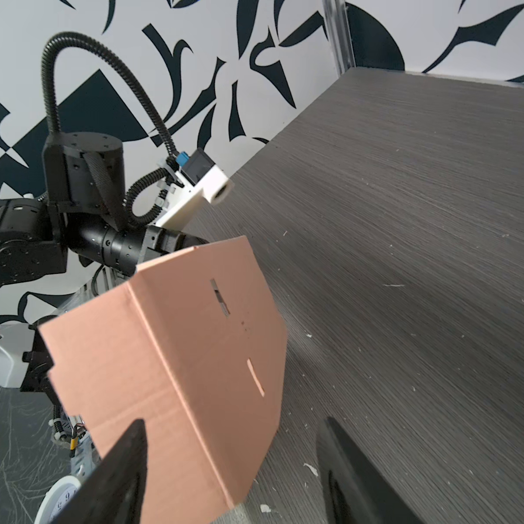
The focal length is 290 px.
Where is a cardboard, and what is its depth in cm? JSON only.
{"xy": [170, 357], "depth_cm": 10.3}
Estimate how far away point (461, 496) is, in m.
0.24
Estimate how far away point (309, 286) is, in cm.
41.2
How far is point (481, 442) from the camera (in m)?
0.25
